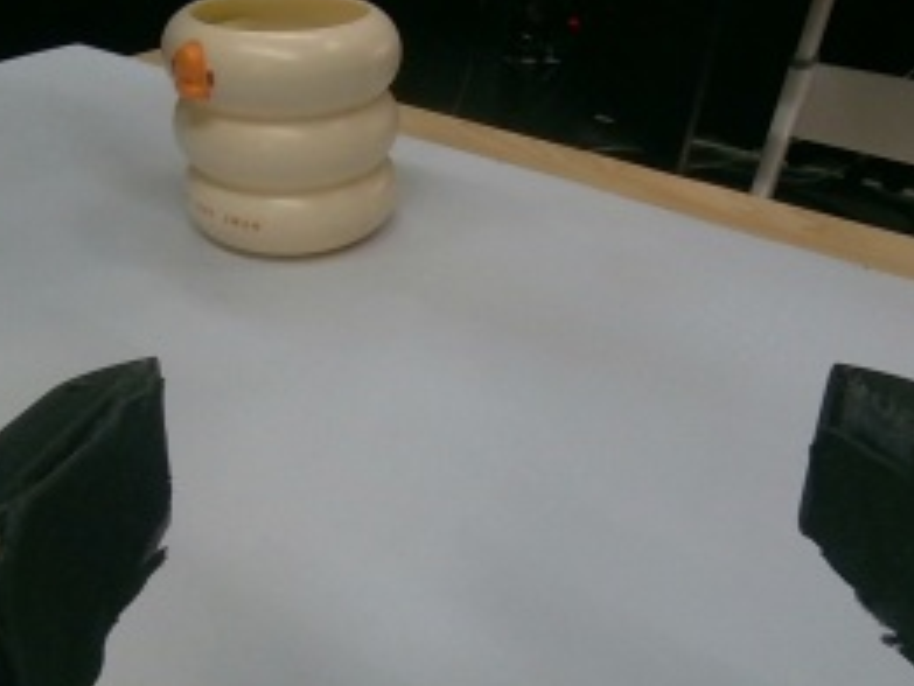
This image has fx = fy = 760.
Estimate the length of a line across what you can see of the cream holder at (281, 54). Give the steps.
Actual size ≈ 9.6 cm
Edge pixels: (176, 122), (397, 122)
Size in pixels = 397 - 176 = 221 px
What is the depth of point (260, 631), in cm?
19.8
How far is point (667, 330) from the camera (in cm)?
31.2
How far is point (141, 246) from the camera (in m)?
0.357
